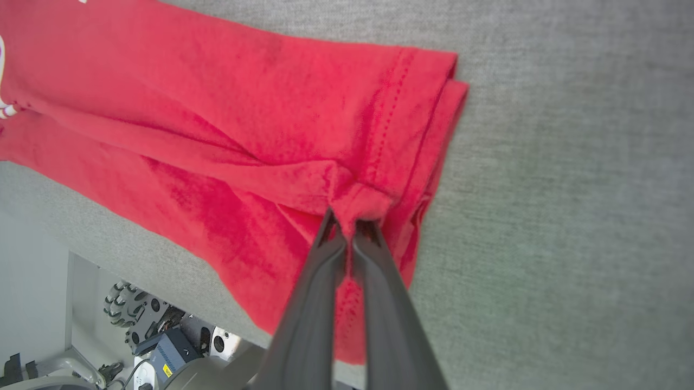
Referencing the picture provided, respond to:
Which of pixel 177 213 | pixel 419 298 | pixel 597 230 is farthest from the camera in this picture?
pixel 177 213

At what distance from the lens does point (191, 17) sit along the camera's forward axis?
0.425ft

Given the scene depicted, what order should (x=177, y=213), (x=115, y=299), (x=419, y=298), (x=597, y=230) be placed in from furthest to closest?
(x=115, y=299) → (x=177, y=213) → (x=419, y=298) → (x=597, y=230)

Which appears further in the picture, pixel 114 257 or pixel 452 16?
pixel 114 257

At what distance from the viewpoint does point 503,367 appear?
0.106 metres

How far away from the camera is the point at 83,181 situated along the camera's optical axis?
0.635 feet

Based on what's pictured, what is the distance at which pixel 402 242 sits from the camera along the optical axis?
0.107 meters

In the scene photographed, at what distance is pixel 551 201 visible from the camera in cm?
9.1

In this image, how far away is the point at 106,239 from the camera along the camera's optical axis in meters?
0.208

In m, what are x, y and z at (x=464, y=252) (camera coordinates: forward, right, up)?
(0.103, 0.047, -0.023)

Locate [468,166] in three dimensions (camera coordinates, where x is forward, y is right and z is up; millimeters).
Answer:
(98, 46, 10)

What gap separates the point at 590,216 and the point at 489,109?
0.164ft

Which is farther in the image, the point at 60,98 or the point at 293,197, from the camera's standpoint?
the point at 60,98

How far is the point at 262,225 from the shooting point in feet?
0.430

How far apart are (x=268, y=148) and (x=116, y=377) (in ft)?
3.968

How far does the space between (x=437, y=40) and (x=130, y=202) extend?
203 mm

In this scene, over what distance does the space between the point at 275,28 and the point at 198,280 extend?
15.4 cm

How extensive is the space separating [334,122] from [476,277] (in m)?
0.084

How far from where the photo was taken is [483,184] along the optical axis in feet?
0.319

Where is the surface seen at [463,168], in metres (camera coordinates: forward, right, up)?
(0.099, 0.045, 0.009)

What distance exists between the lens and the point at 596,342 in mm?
92

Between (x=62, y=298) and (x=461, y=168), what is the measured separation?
128.6 cm

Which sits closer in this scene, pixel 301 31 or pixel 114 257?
pixel 301 31
